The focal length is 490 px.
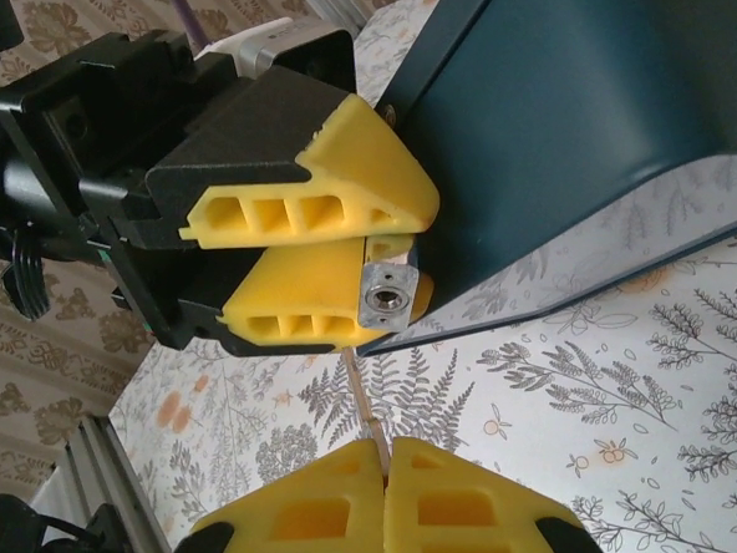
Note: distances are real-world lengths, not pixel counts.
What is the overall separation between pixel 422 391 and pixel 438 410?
1.9 cm

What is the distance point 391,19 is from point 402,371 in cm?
57.0

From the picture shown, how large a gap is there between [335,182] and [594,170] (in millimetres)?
57

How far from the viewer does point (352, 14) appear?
80.3cm

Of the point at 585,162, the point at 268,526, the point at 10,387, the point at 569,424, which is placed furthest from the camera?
the point at 10,387

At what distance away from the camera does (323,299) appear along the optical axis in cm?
14.9

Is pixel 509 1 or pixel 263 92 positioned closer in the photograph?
pixel 509 1

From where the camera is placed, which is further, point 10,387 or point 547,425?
point 10,387

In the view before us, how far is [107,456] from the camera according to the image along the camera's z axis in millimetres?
562

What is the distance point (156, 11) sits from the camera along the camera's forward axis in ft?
2.160

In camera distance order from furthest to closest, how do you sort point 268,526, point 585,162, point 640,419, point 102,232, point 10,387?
point 10,387, point 640,419, point 102,232, point 585,162, point 268,526

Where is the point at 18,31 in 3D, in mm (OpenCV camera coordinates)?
(-119, -83, 166)

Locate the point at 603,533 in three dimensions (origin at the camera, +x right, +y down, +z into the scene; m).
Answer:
(0.101, 0.111, 0.205)

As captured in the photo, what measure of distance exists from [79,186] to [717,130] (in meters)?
0.148

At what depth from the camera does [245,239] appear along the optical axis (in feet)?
0.421

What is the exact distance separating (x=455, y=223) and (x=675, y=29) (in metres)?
0.067

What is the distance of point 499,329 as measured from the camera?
0.296 metres

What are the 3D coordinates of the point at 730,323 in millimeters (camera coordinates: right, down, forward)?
(164, 21, 214)

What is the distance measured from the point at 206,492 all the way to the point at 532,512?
1.321ft

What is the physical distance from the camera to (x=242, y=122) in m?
0.126

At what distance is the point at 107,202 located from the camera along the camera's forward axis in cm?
12.1

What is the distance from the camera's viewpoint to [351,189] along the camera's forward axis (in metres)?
0.118

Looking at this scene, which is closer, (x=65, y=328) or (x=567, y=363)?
(x=567, y=363)
